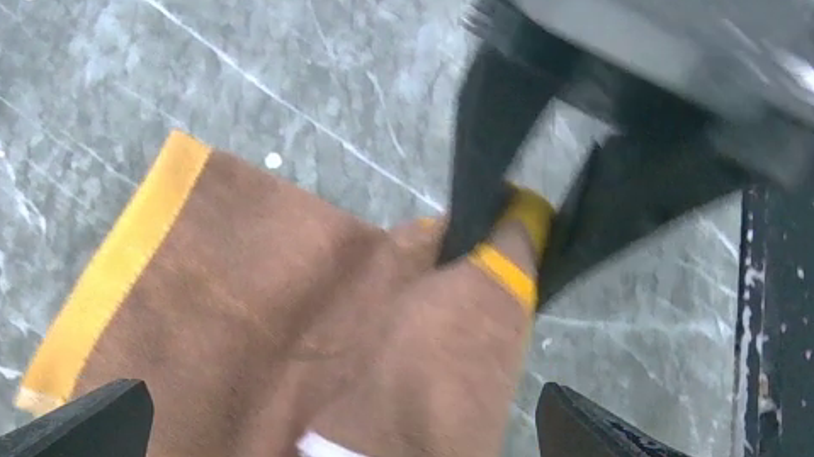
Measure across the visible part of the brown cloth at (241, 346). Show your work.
Real size ≈ 14.4 cm
Edge pixels: (59, 313), (512, 395)
Size in the image = √((512 − 59)² + (395 − 313)²) = 460 px
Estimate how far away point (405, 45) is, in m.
0.35
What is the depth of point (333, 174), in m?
0.32
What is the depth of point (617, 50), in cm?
14.9
